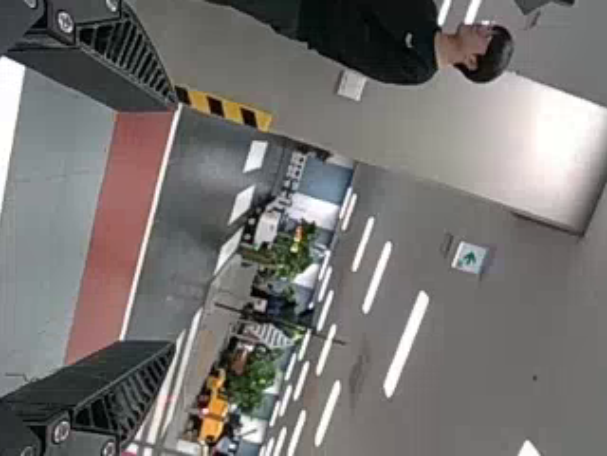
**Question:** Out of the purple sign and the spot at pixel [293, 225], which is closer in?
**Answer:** No purple sign in view, so I can't say.

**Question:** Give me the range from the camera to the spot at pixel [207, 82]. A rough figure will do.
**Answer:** Its depth is about 7 feet.

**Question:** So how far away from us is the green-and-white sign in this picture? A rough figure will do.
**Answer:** The green-and-white sign sits about 11 feet away.

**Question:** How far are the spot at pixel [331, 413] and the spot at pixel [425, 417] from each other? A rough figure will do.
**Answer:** Somewhere around 11 feet.

